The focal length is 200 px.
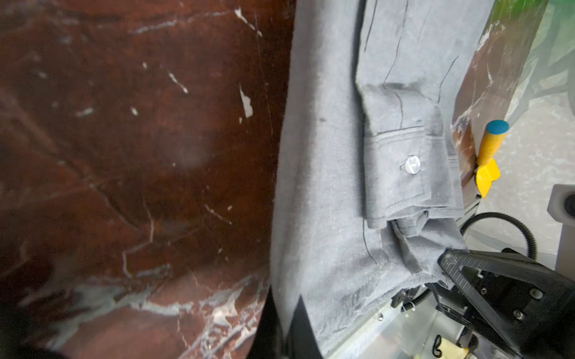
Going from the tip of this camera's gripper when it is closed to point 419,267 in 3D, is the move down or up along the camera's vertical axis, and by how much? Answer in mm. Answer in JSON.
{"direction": "down", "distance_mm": 22}

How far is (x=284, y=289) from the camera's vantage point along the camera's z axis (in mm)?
83

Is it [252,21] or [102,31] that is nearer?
[102,31]

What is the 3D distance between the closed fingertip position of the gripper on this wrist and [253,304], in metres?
0.06

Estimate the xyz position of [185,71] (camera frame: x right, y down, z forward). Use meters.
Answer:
(-0.039, -0.039, 0.078)

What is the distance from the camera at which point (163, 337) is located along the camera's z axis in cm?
10.6

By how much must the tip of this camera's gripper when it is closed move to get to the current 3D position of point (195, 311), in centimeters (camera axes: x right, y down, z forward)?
(-5.0, 1.9, 1.8)

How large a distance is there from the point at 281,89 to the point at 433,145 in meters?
0.12

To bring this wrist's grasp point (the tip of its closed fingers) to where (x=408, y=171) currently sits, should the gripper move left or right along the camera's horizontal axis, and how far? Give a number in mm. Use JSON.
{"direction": "right", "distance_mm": 84}

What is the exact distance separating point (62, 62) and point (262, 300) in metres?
0.15

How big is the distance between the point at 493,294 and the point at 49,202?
0.31 meters

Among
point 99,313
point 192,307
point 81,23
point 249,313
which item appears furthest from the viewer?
point 249,313

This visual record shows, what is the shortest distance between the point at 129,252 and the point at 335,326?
0.445ft

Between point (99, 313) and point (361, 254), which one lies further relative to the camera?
point (361, 254)

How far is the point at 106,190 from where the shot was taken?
75 mm

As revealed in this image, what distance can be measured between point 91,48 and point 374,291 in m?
0.21

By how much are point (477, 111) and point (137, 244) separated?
0.43 m

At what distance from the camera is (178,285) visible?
4.01 inches

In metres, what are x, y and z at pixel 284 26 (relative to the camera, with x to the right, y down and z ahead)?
(-0.001, -0.067, 0.096)

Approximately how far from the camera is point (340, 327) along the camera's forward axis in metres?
0.15

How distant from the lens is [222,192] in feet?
0.33

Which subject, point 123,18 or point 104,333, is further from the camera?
point 104,333

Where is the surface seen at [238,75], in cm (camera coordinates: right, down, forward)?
(-2.1, -4.3, 9.0)

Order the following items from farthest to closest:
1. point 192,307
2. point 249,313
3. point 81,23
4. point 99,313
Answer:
point 249,313 > point 192,307 > point 99,313 > point 81,23

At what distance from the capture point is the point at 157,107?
0.08 m

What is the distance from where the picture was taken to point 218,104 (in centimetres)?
8.9

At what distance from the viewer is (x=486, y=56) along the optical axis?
0.26 m
